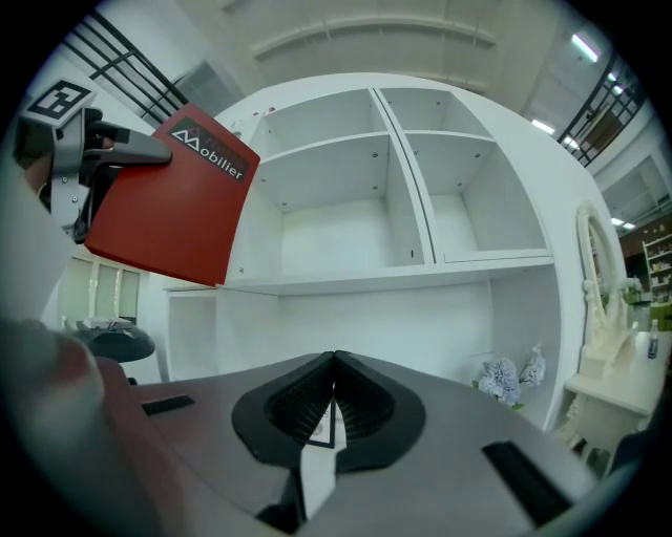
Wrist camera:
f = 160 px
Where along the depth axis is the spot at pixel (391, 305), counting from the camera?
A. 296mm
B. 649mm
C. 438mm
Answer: C. 438mm
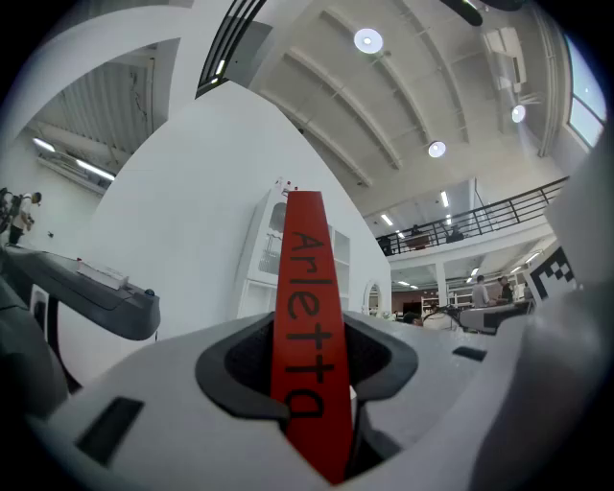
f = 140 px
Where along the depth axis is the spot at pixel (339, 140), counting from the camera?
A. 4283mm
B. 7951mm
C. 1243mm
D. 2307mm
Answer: A. 4283mm
